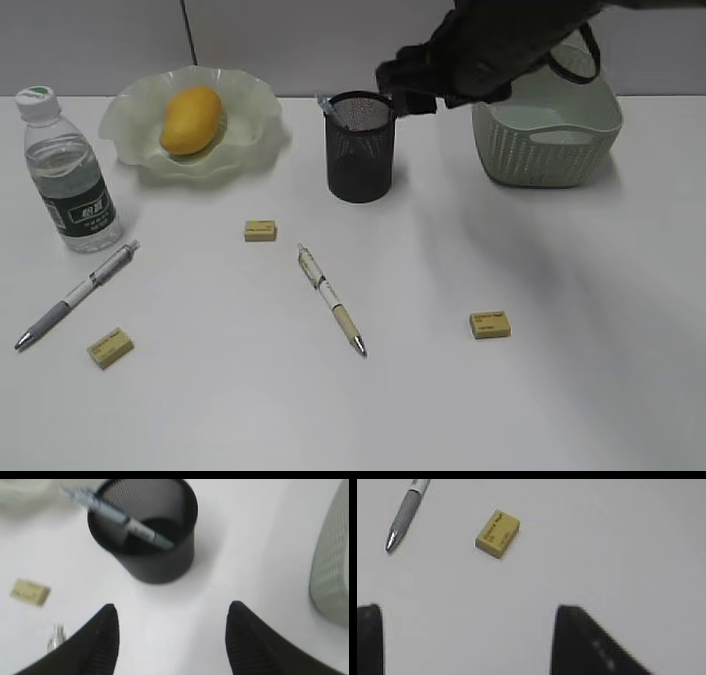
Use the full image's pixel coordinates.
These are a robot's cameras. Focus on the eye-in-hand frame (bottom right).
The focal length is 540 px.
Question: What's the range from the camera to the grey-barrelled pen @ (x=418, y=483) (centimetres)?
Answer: ~43.0 cm.

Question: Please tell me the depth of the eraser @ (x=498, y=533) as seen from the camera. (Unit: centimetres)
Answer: ~40.1 cm.

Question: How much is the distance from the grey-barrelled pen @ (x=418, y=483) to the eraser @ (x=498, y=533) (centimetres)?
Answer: ~7.8 cm.

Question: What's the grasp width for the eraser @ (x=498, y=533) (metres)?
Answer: ~0.023 m.

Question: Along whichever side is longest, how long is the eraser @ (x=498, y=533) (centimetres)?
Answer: ~3.5 cm.

